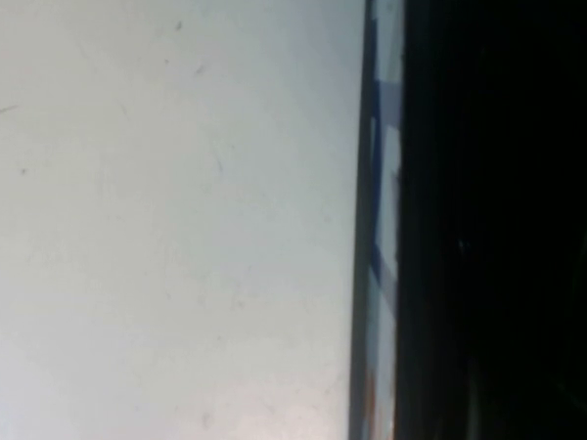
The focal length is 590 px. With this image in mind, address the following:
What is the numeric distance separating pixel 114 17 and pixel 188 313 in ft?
0.227

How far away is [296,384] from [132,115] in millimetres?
76

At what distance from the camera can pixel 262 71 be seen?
0.430 feet

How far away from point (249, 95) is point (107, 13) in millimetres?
35

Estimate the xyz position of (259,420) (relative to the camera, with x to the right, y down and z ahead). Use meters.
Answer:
(-0.009, 0.051, 0.151)

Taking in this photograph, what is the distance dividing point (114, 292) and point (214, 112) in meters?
0.050

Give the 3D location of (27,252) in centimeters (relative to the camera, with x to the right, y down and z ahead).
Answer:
(-6.3, 0.8, 14.0)

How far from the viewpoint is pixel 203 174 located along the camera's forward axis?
13.6 centimetres

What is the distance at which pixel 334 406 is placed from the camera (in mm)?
150

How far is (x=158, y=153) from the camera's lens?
13.5 centimetres

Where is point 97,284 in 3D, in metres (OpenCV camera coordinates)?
(-0.047, 0.015, 0.142)

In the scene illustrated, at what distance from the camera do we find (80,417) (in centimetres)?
15.0

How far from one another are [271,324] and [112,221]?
0.045m

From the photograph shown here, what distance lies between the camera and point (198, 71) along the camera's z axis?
0.131 metres

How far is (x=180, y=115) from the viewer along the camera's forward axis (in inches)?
5.24

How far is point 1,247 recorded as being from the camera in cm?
14.0

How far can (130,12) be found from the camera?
0.128 meters
